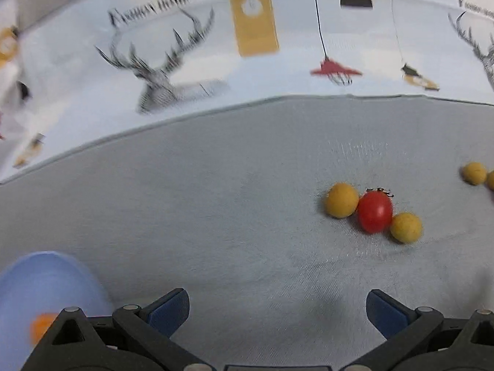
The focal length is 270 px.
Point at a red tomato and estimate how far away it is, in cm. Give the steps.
Position in the image: (375, 208)
Endpoints: (371, 191), (378, 232)
Apparent span = √((378 − 371)² + (232 − 191)²) = 42 px
Real span ≈ 3.2 cm
Distance from the camera = focal length × real span / apparent span = 270 × 3.2 / 42 = 20.6 cm
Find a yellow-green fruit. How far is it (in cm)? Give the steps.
Position in the image: (341, 201)
Endpoints: (334, 216), (350, 184)
Apparent span = √((350 − 334)² + (216 − 184)²) = 36 px
Real span ≈ 2.9 cm
Distance from the camera = focal length × real span / apparent span = 270 × 2.9 / 36 = 21.8 cm
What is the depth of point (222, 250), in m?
0.20
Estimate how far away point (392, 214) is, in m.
0.22
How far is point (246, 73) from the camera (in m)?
0.33
